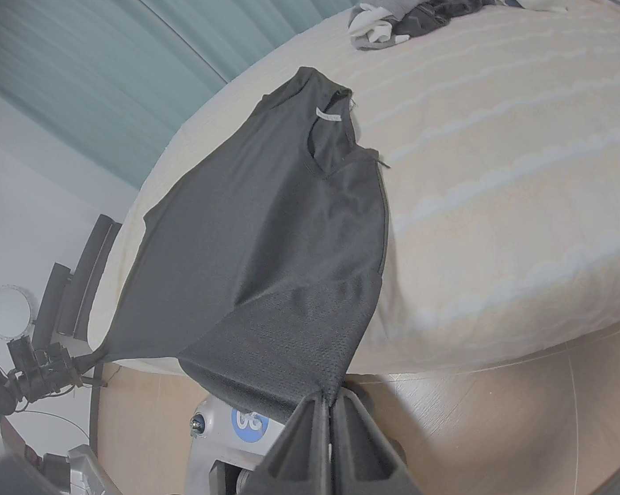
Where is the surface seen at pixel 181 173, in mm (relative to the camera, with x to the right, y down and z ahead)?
(-377, -224, 619)

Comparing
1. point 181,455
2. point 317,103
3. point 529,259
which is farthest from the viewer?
point 181,455

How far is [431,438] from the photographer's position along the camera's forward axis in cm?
35.5

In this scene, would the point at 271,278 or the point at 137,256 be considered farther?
the point at 137,256

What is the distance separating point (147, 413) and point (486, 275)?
1.677 meters

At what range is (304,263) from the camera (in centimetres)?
18.7

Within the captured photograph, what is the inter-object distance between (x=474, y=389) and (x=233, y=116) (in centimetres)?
91.9

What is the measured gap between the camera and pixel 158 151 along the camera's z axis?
6.268 feet

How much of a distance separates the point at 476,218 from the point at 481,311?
62mm

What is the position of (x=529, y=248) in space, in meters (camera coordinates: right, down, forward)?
(0.135, -0.003, 0.106)

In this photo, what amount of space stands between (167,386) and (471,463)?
134.0cm

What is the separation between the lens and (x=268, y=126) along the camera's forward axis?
0.363 meters

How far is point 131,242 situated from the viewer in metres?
0.645

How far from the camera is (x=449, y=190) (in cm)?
15.3

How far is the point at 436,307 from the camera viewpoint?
13.2cm

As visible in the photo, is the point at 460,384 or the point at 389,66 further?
the point at 460,384

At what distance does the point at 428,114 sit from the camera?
203mm

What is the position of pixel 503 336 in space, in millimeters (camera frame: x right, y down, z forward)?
(129, 56, 114)

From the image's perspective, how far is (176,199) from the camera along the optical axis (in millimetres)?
469

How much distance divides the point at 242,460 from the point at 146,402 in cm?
126.6

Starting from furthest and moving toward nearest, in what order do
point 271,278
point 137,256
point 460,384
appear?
point 137,256 > point 460,384 > point 271,278

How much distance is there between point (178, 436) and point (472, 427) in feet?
3.891
